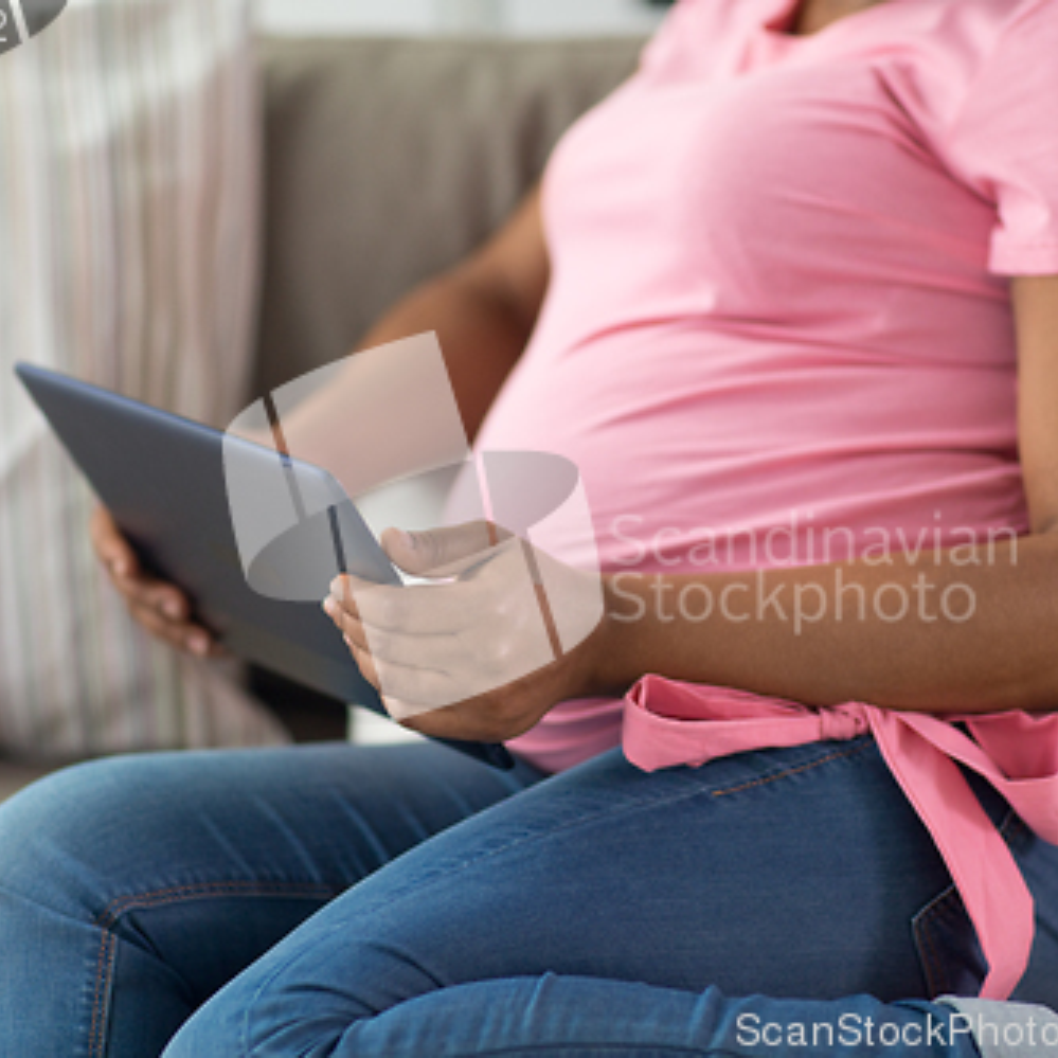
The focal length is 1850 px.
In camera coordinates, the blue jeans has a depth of 69cm.
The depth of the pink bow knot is 74cm.
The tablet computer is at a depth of 79cm.
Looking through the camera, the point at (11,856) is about 79cm away.
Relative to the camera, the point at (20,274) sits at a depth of 106cm.
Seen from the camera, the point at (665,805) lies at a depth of 72cm.
